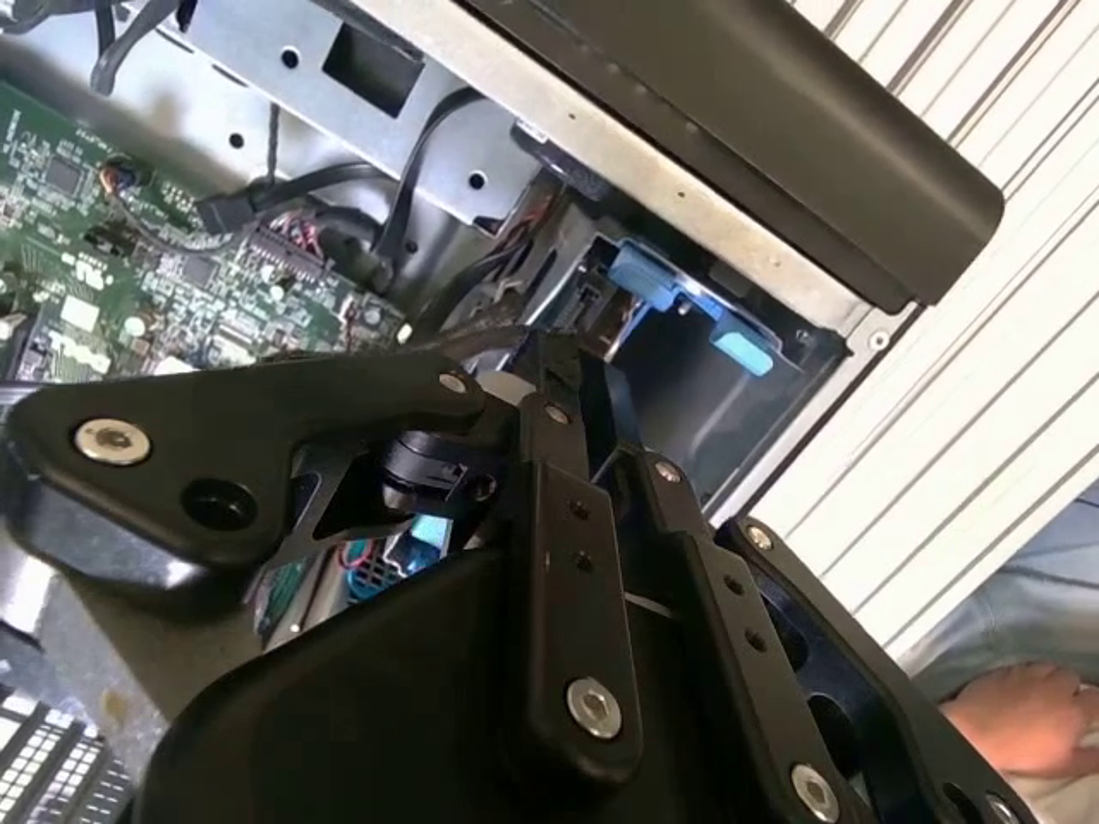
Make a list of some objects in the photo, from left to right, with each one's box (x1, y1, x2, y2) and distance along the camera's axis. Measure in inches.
- green circuit board: [0, 84, 404, 383], 11.4 in
- black cable: [106, 192, 244, 256], 11.2 in
- black cable: [249, 161, 386, 216], 10.3 in
- black cable: [304, 206, 381, 247], 11.1 in
- black cable: [373, 88, 484, 261], 8.6 in
- black cable: [407, 290, 525, 350], 7.7 in

